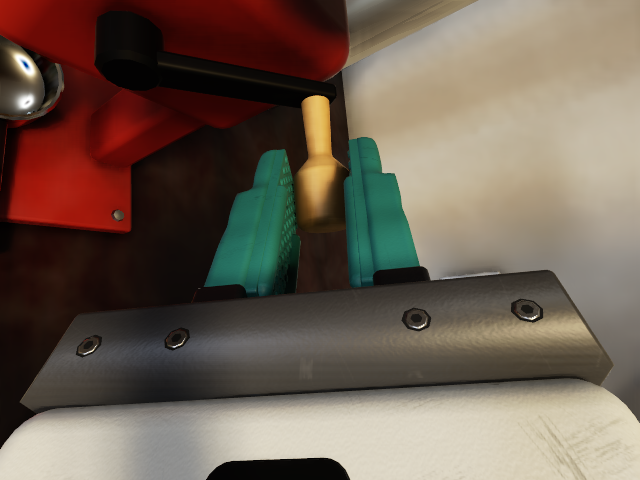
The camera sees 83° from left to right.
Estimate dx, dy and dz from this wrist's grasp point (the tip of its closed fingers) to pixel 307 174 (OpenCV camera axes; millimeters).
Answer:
(-6, 2, -12)

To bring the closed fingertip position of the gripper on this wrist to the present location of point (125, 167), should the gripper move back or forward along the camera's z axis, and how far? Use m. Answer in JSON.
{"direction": "forward", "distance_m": 0.142}

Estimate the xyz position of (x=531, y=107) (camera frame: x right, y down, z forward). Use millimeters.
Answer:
(294, -184, 502)

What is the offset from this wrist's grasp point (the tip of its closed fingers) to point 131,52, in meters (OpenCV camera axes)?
(-0.062, -0.033, -0.035)

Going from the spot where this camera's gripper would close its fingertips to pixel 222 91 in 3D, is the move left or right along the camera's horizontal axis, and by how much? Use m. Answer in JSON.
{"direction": "left", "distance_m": 0.039}

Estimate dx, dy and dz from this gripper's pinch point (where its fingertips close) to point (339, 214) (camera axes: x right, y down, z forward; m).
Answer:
(0.006, 0.018, -0.015)

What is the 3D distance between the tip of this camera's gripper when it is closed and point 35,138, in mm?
219

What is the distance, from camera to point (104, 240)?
0.924 ft

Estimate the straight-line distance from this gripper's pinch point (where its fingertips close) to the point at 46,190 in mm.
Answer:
208

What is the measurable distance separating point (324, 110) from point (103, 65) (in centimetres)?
7.9

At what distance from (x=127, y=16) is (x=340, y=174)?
0.088 meters

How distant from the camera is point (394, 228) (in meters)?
0.095

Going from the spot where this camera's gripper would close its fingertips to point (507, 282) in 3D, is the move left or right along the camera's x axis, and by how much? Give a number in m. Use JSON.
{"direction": "right", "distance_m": 0.032}

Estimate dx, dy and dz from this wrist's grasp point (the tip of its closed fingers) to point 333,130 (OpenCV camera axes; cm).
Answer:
(2.2, -16.1, 46.9)

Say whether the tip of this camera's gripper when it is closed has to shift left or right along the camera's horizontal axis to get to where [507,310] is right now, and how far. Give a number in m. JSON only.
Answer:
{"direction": "right", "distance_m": 0.030}

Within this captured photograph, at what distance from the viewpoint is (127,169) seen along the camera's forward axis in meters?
0.294

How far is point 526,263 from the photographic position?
0.489 meters

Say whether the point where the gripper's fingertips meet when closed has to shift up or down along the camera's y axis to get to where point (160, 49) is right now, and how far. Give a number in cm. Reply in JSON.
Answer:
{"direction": "up", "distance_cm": 3.9}

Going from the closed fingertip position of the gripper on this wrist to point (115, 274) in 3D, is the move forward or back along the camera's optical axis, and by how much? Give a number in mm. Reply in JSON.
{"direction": "forward", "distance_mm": 133}
